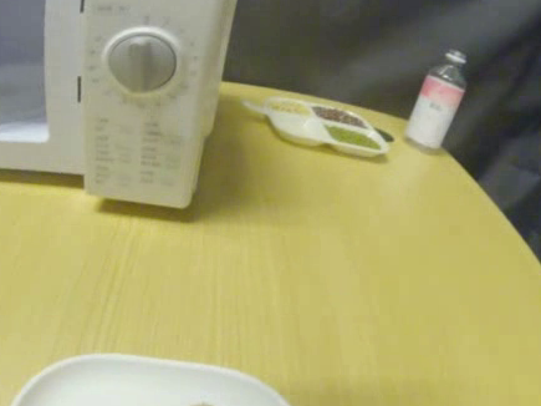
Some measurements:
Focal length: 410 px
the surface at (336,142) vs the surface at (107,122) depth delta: 21.9 cm.
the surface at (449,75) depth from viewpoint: 52.0 cm.
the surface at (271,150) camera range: 44.1 cm.
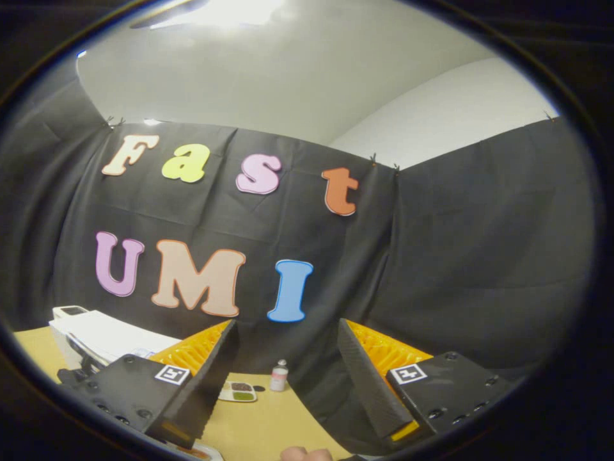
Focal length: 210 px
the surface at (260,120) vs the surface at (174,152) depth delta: 138.4 cm.
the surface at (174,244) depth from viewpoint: 67.6 cm.
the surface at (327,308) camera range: 81.9 cm.
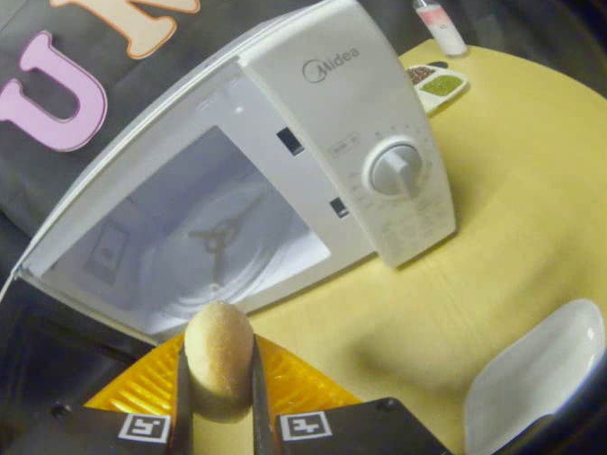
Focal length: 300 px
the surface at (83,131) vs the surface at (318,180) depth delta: 22.9 cm.
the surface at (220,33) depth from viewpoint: 40.9 cm.
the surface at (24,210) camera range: 54.0 cm.
